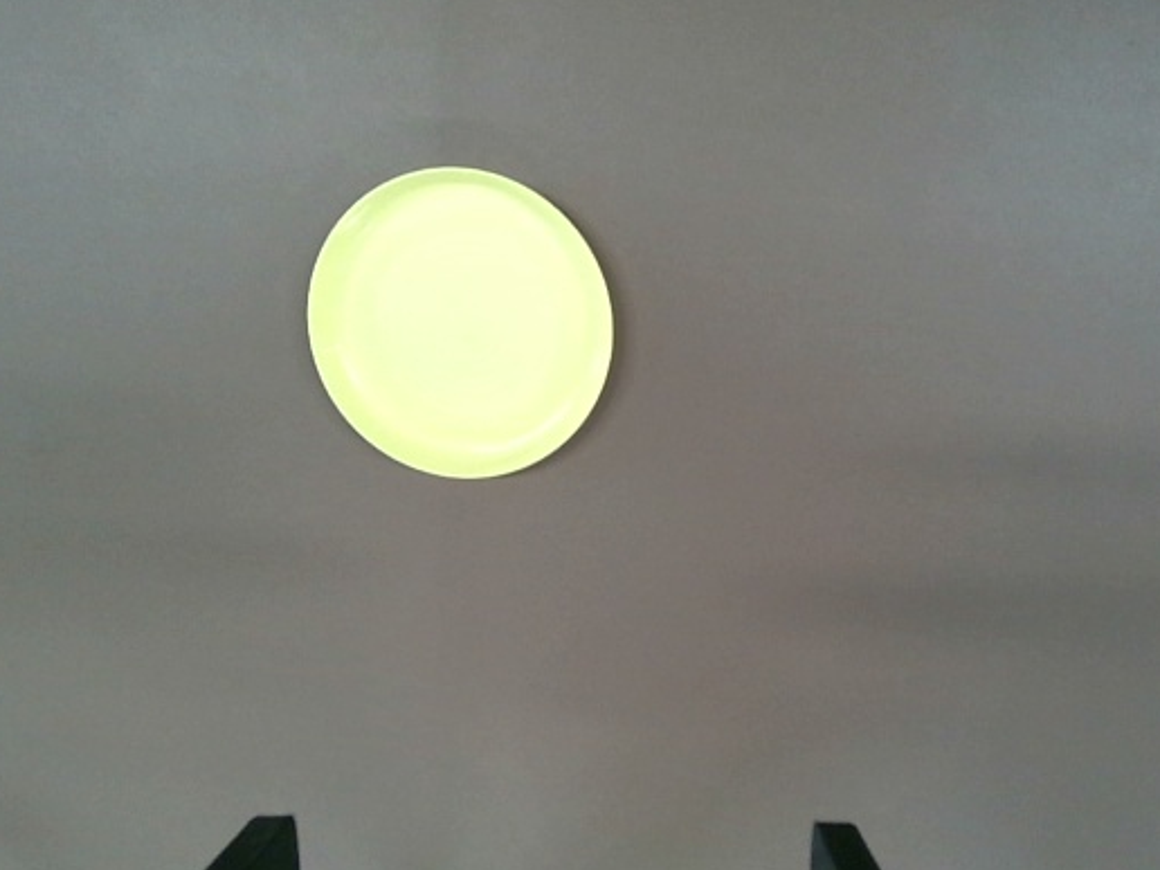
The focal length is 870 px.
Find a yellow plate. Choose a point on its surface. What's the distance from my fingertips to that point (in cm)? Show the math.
Where the fingertips would meet: pixel (564, 844), depth ≈ 16.4 cm
Yellow plate: pixel (459, 304), depth ≈ 53.7 cm
Forward = object depth - fingertip depth = 53.7 - 16.4 = 37.3 cm
Right of the fingertips ≈ -8.9 cm
Down from the fingertips ≈ -19.7 cm
Distance = sqrt(forward^2 + right^2 + down^2) = sqrt(37.3^2 + (-8.9)^2 + (-19.7)^2) = 43.1 cm
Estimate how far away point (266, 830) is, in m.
0.14
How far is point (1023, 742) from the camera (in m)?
0.63
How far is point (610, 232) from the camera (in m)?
0.52
